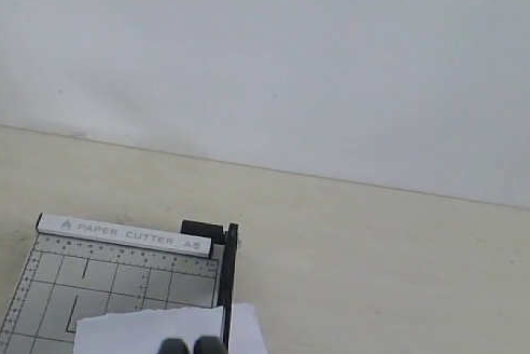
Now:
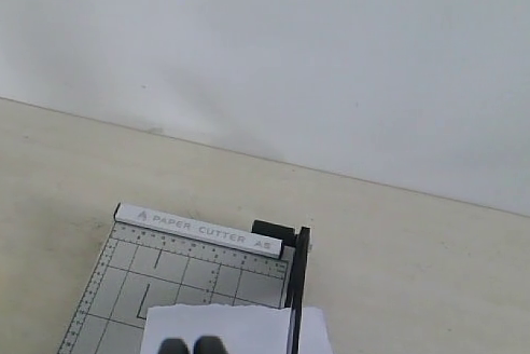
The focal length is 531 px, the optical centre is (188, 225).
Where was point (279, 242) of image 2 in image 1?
[208, 240]
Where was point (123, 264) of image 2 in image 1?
[49, 277]
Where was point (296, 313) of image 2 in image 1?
[227, 311]
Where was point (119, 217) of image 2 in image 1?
[41, 228]
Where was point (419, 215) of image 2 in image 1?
[342, 203]
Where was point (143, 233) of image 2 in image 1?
[69, 243]
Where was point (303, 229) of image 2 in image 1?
[231, 225]
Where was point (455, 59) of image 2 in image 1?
[361, 50]
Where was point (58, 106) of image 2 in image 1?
out of view
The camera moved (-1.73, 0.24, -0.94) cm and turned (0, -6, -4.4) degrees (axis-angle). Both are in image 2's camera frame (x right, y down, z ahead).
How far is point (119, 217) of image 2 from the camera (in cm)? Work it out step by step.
Match in image 1: (41, 228)
Lens distortion: small
With the camera's turn undone = (41, 228) rotated by (0, 6, 4.4) degrees = (100, 219)
Disparity in x = 100 - 119 = -19 px
Pixels from centre = 100 - 188 = -88 px
Depth = (focal length * move right - pixels from centre * move ahead) / disparity = (531 * (-1.73) - (-88) * (-0.94)) / (-19) = (-918.63 - 82.72) / (-19) = -1001.35 / (-19) = 52.7 cm
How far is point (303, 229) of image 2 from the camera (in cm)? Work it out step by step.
Match in image 1: (231, 225)
Lens distortion: small
With the camera's turn undone = (231, 225) rotated by (0, 6, 4.4) degrees = (287, 231)
Disparity in x = 287 - 303 = -16 px
Pixels from centre = 287 - 188 = 99 px
Depth = (focal length * move right - pixels from centre * move ahead) / disparity = (531 * (-1.73) - 99 * (-0.94)) / (-16) = (-918.63 - (-93.06)) / (-16) = -825.57 / (-16) = 51.6 cm
